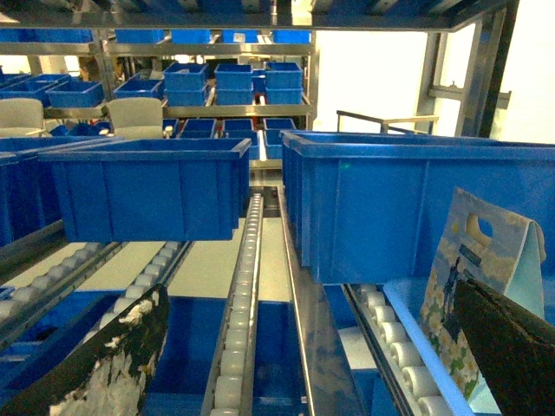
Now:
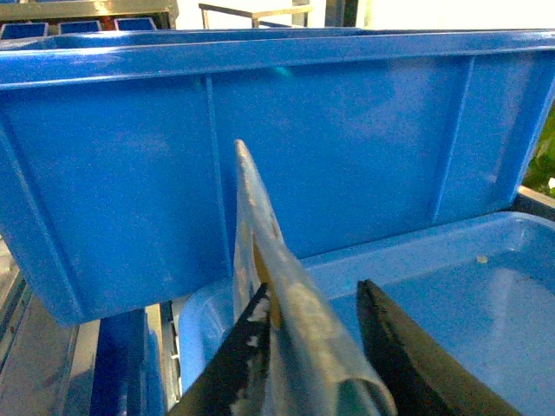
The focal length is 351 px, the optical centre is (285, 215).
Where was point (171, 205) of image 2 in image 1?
[391, 223]
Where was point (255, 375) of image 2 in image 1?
on the gripper
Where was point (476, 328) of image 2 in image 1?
out of view
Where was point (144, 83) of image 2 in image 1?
[397, 161]
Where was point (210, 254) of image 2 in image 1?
[402, 256]
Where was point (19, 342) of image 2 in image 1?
[296, 284]
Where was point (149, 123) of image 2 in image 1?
[394, 179]
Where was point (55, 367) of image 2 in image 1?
[319, 297]
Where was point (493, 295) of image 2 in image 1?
out of view
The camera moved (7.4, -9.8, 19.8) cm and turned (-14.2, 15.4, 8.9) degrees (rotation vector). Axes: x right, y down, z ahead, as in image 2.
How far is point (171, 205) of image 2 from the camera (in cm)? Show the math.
In image 1: (391, 223)
Lens distortion: small
With the camera's turn undone = (391, 223) rotated by (14.2, -15.4, -8.9) degrees = (288, 127)
Parallax in x = 288 - 171 = 117 px
Pixels from centre = 288 - 285 = 3 px
Depth = (focal length * move right - pixels from centre * move ahead) / parallax = (351 * 7.4 - 3 * 19.8) / 117 = (2597.4 - 59.4) / 117 = 2538 / 117 = 21.7 cm
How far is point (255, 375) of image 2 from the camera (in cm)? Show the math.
In image 1: it moves with the camera, so can't triangulate
Depth by eye ~ 7.3 cm
